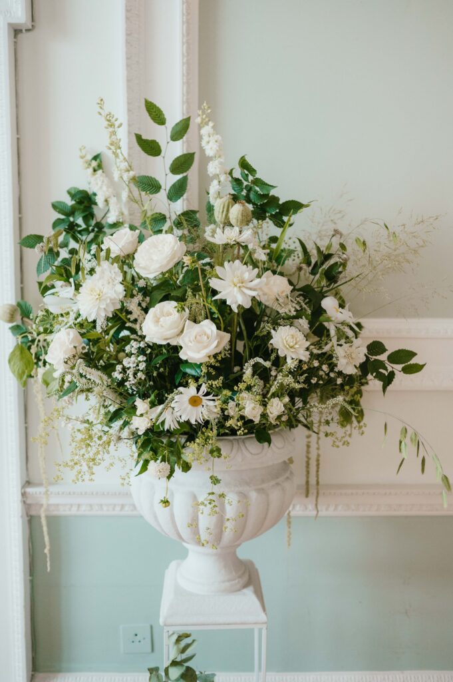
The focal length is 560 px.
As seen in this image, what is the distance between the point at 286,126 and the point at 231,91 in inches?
7.2

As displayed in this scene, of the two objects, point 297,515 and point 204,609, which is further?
point 297,515

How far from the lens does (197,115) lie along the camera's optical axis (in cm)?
158

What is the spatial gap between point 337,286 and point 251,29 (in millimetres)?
784

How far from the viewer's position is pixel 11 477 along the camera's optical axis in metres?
1.66

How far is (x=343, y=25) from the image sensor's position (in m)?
1.58

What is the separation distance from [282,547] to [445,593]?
538mm

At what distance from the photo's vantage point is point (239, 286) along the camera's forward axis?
1.12 metres

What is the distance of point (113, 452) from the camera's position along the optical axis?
165 centimetres

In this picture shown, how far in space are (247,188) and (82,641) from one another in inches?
57.6

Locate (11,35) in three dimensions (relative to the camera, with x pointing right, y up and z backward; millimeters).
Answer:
(-591, 838, -1536)

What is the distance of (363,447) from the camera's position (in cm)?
172

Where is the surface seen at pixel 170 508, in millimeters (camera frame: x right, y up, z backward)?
(-129, -386, -1290)

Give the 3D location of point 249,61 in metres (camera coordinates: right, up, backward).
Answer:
(0.07, 0.79, -1.58)

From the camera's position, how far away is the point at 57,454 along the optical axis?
5.56 ft

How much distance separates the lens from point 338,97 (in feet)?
5.26

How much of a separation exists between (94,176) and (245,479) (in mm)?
887

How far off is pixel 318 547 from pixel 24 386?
101 centimetres

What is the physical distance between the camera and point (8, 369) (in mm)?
1628

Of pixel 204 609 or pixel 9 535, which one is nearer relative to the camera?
pixel 204 609

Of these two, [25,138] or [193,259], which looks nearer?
[193,259]
